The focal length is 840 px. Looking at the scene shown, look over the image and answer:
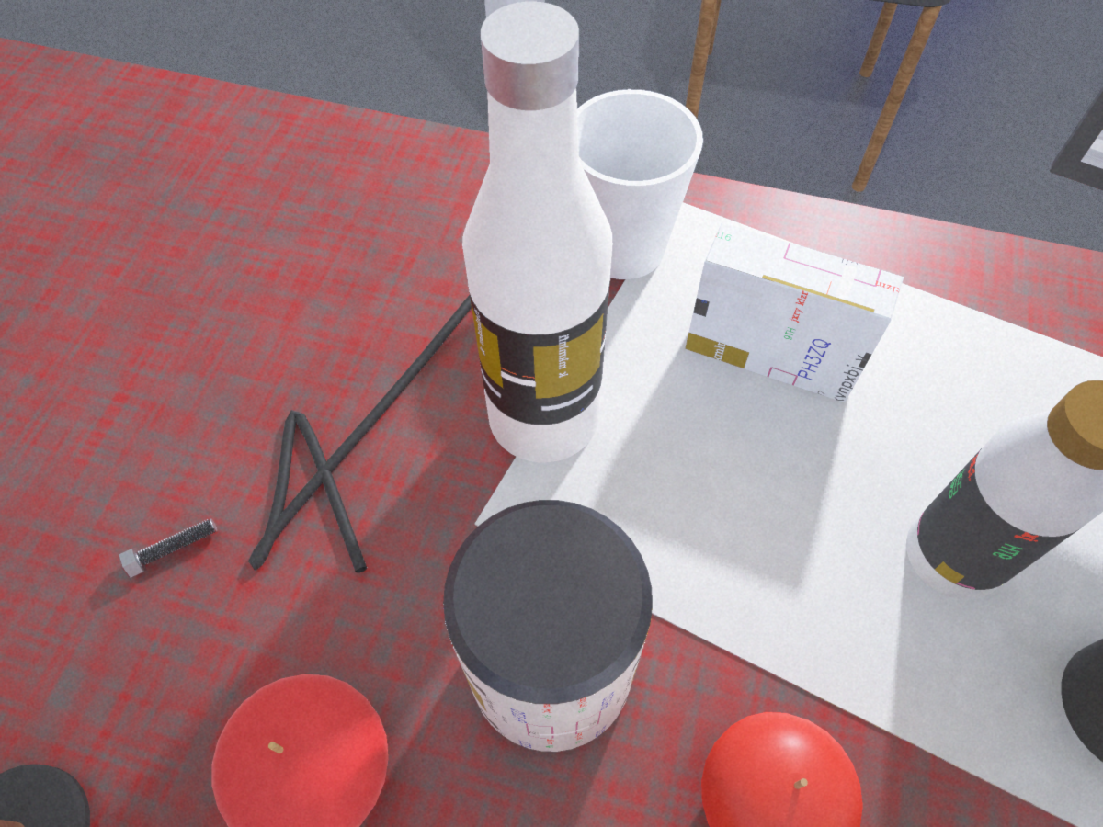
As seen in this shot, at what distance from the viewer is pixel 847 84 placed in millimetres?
1988

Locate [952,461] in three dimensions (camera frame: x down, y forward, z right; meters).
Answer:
(0.025, 0.439, 0.209)

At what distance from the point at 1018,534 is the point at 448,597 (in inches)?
8.96

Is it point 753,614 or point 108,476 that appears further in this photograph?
point 108,476

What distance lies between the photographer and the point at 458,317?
19.08 inches

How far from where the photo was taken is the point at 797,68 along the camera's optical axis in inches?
79.50

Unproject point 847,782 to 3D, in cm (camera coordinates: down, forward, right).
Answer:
(13.9, 31.7, 11.1)

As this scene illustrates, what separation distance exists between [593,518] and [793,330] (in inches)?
7.01

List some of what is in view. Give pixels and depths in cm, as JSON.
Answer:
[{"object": "cup", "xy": [638, 152], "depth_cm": 48.5}, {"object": "box", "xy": [790, 311], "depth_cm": 41.6}]

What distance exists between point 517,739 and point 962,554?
21.0 centimetres

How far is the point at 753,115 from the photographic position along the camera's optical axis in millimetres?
1939

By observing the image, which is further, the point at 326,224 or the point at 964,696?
the point at 326,224

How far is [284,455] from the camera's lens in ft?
1.45

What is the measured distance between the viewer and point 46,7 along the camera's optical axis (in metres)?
2.17

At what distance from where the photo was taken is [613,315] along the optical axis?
1.604 ft

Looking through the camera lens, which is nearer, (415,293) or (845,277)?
(845,277)

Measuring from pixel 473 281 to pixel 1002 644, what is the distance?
294 millimetres

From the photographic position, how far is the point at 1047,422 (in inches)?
12.24
